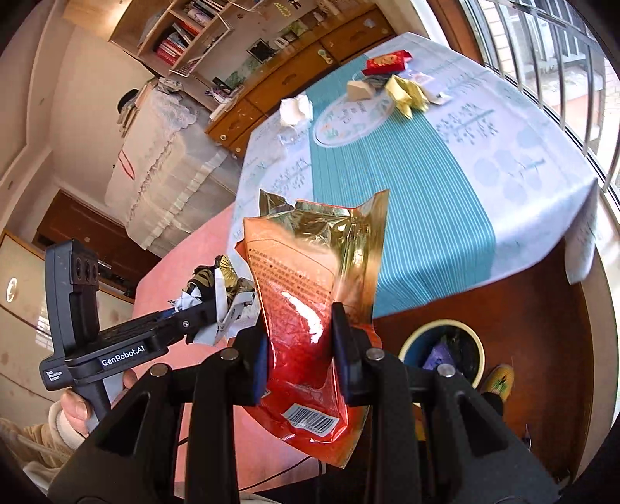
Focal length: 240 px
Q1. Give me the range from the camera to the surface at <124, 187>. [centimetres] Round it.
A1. ~167 centimeters

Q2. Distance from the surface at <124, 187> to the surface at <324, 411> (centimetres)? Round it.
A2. ~235 centimeters

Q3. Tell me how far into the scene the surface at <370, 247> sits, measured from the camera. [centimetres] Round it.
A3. ~12 centimeters

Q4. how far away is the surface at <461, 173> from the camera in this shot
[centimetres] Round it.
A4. ~24 centimeters

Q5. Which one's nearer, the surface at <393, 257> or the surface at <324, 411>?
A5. the surface at <324, 411>

